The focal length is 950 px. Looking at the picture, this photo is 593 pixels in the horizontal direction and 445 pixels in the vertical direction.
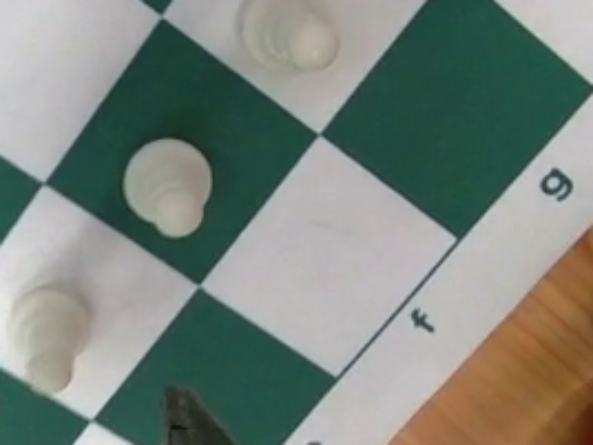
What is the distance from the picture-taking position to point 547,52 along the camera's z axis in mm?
188

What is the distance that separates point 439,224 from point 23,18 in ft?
0.292

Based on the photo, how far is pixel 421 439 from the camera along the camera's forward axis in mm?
215

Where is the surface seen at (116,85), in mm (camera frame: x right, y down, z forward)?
(-33, -25, 170)

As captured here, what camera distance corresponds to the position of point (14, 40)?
0.163 metres

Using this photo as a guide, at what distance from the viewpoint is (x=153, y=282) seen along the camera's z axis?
0.185m

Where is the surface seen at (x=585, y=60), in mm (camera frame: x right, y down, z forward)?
(51, -29, 191)

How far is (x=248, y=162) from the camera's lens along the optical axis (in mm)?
181

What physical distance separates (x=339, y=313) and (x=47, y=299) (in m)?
0.059

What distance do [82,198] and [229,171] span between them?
2.8 cm

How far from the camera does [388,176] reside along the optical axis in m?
0.189

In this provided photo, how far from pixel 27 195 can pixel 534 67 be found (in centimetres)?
9.6

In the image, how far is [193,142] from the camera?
17.7cm

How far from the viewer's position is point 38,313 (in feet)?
0.575

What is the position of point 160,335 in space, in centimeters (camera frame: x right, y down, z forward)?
(-2.8, 2.3, 18.9)

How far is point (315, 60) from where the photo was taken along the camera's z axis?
0.155 meters

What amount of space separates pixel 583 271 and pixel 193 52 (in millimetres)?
94
